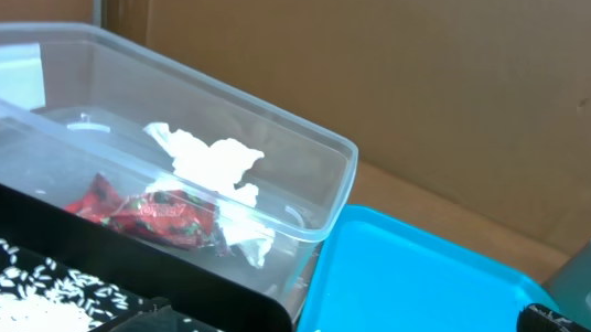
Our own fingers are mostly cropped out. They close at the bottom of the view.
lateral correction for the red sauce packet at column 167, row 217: left
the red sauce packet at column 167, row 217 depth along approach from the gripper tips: 14.3 cm
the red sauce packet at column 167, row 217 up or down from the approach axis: down
